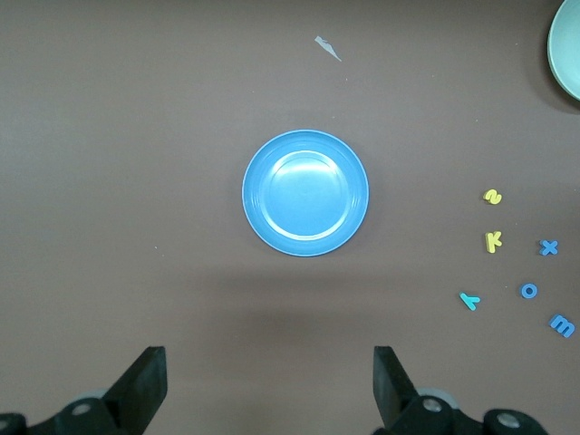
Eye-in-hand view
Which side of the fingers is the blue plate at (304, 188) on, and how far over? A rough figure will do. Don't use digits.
Twenty-nine millimetres right
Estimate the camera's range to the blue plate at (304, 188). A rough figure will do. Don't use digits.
Five hundred sixty-two millimetres
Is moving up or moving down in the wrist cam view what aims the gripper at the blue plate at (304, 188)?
Up
